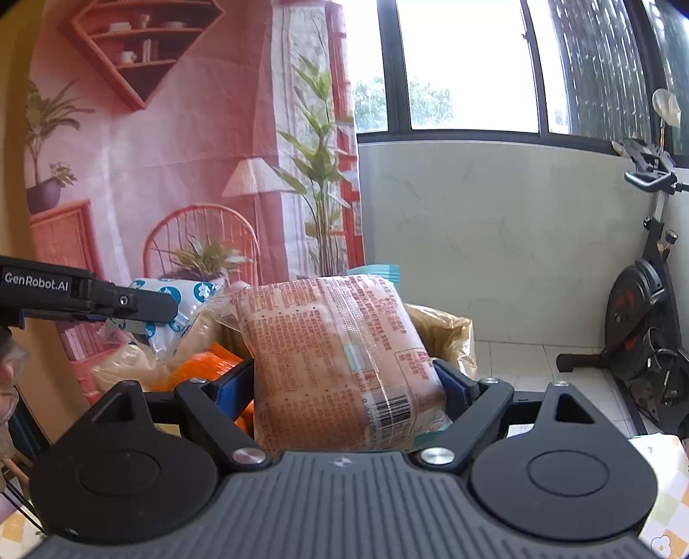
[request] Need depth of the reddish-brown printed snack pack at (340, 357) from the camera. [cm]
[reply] 11.7
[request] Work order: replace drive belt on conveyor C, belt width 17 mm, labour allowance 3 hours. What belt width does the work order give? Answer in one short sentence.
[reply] The work order gives a belt width of 17 mm.
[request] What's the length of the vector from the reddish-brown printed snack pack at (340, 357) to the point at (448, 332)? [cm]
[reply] 18.6
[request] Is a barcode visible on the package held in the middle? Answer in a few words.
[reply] Yes, a barcode is visible.
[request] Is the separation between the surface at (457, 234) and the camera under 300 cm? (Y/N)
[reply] Y.
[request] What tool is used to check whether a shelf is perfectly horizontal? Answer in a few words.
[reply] A spirit level
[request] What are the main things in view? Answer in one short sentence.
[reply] A black gripper holding a printed plastic package, other packets behind it, a pink room-scene backdrop, windows and an exercise bike are in view.
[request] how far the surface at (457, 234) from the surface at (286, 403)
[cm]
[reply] 146.6
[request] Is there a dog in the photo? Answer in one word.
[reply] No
